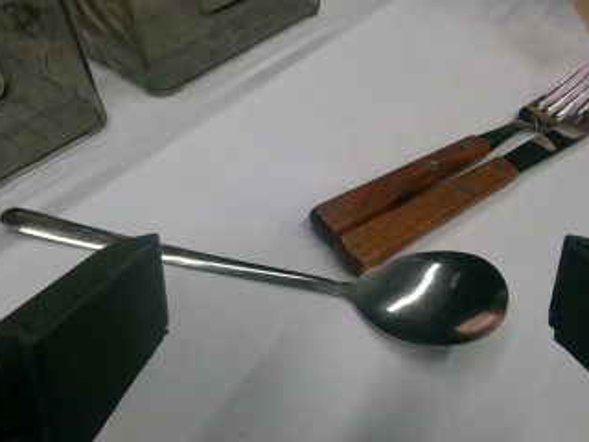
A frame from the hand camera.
closer one? the wooden-handled fork seen at (446,161) / the steel spoon seen at (427,297) Of the steel spoon seen at (427,297) and the wooden-handled fork seen at (446,161), the one nearer the lens is the steel spoon.
I need to know: is the spot at (150,271) nearer the camera than the spot at (490,177) is? (Y/N) Y
i need the depth for the spot at (514,127) Along the camera's viewing axis, the spot at (514,127) is 205 mm out.
The spot at (582,89) or the spot at (32,89), farther from camera? Ranking the spot at (582,89) and the spot at (32,89) by depth, the farther comes out as the spot at (582,89).
